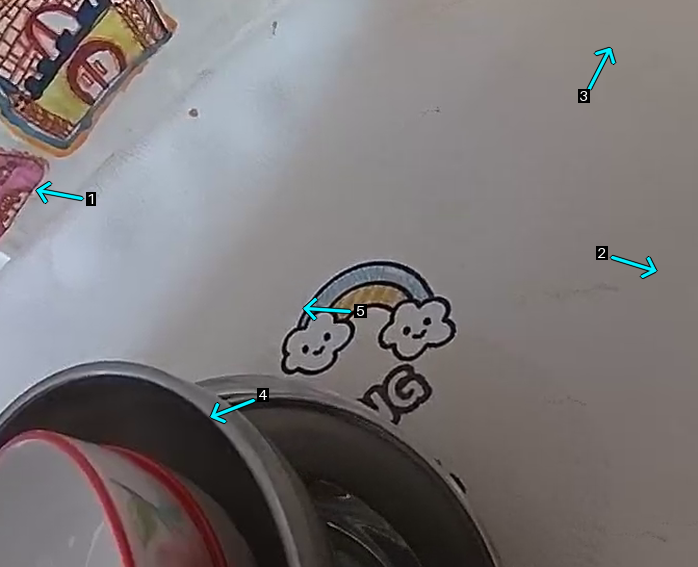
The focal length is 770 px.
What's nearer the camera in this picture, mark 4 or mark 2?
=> mark 4
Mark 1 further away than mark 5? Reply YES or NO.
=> YES
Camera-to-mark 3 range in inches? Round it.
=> 10
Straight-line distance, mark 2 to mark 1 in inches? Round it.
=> 10
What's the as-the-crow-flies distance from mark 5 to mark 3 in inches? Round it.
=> 6
